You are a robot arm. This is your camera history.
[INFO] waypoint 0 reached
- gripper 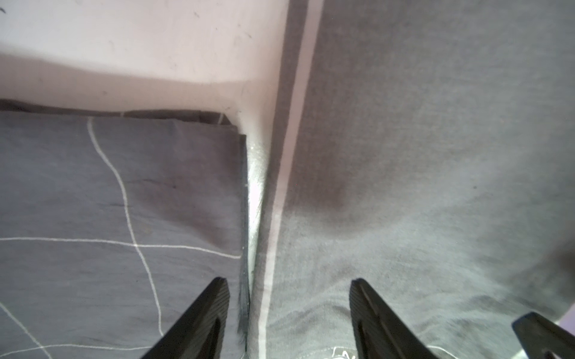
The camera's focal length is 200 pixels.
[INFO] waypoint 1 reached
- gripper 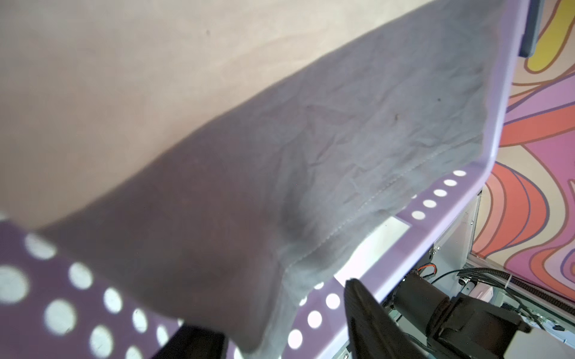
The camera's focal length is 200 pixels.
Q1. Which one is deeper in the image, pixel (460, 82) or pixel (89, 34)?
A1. Pixel (460, 82) is the more distant one.

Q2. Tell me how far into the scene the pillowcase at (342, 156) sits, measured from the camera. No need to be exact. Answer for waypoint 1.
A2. Its depth is about 89 mm.

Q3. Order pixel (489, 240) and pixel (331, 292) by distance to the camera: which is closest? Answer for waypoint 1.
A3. That would be pixel (331, 292).

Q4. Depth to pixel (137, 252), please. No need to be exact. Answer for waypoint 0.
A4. 110 mm.

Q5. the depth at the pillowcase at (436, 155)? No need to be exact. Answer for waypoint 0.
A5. About 86 mm from the camera.

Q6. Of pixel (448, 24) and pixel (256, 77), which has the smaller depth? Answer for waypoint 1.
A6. Pixel (256, 77) is in front.

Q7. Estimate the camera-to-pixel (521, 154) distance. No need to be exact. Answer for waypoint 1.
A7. It's about 366 mm away.

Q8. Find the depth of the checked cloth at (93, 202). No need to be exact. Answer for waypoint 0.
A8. Around 95 mm.

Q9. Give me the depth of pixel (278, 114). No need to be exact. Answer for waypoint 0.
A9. Approximately 87 mm.

